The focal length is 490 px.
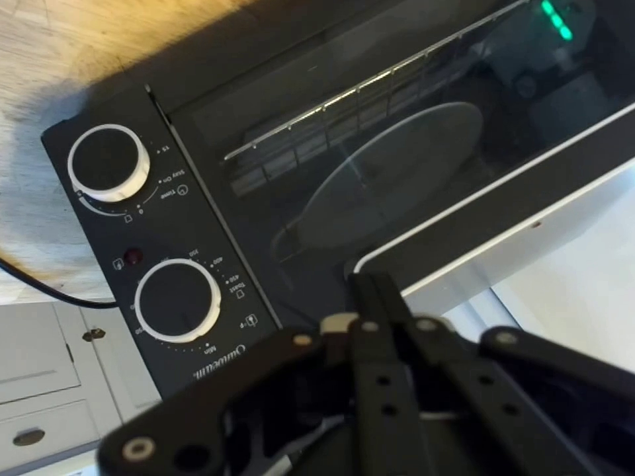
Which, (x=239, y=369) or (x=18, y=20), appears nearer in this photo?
(x=239, y=369)

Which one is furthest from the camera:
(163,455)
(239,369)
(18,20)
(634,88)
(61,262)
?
(61,262)

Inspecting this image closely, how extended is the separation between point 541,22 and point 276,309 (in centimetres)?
24.8

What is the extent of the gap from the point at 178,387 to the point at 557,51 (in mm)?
300

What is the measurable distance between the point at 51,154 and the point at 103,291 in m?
0.285

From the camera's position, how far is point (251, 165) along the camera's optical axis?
287 millimetres

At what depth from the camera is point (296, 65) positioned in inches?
11.96

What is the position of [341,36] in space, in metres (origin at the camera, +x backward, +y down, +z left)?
(-0.310, -0.128, -0.015)

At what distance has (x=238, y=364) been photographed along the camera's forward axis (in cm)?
10.9

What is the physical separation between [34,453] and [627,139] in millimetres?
1329

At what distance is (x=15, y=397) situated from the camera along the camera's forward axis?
1.155 m

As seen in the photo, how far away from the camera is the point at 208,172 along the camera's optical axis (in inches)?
10.82

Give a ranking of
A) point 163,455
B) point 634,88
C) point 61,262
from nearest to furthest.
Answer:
point 163,455 < point 634,88 < point 61,262

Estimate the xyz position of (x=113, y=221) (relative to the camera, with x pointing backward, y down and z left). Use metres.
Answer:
(-0.264, -0.009, 0.114)

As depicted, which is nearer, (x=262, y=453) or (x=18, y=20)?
(x=262, y=453)

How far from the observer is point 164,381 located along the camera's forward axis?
0.771 ft

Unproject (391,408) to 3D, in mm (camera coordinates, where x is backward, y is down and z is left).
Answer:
(-90, 31, -13)

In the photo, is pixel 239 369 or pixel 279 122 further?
pixel 279 122

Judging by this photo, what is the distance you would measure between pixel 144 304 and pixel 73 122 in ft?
0.398

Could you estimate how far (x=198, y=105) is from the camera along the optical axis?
0.287 m

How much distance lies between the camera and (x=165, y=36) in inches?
11.67

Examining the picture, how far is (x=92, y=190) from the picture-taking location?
0.831 feet

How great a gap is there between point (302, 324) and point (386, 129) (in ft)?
0.482
